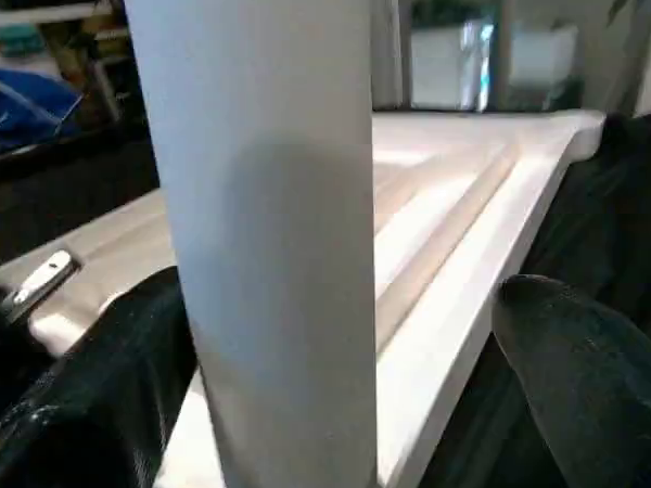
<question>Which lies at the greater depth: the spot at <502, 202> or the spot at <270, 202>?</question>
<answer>the spot at <502, 202></answer>
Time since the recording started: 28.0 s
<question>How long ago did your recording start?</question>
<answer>28.0 seconds ago</answer>
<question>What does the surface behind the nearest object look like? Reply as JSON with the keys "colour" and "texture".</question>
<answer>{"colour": "white", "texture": "raised ridges or grooves"}</answer>
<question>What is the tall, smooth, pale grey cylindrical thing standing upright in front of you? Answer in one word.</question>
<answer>Tube</answer>
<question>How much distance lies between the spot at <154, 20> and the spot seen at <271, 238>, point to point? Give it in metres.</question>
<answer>0.036 metres</answer>
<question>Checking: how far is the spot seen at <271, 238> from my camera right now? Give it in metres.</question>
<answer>0.069 metres</answer>
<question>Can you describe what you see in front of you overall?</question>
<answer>A smooth, pale grey cylinder stands upright close to the camera, between two dark gripper fingers. Behind it is a brightly lit white surface with raised edges and ridges. The background is blurry, with something blue at the upper left and a reflective or glassy area at the top right.</answer>
